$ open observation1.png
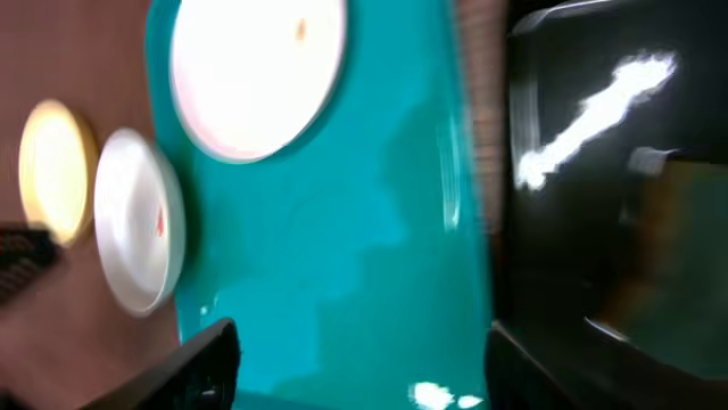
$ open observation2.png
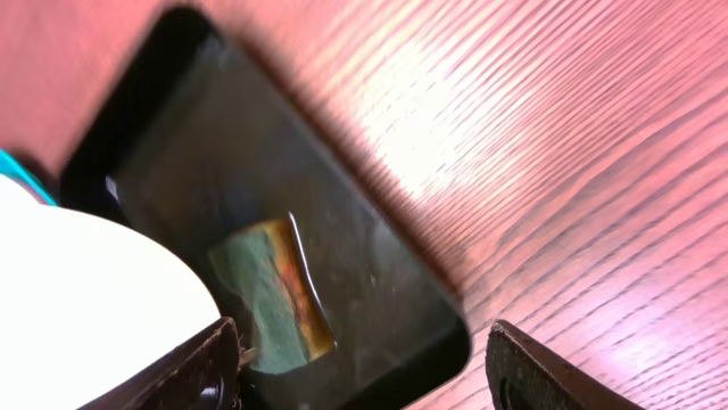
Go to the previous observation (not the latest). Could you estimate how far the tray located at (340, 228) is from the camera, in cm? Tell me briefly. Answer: 28.8 centimeters, roughly.
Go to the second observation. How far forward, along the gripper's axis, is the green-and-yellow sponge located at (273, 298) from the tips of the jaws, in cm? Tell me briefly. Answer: Around 11.7 centimeters to go.
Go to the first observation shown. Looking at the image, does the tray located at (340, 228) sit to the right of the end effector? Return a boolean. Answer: False
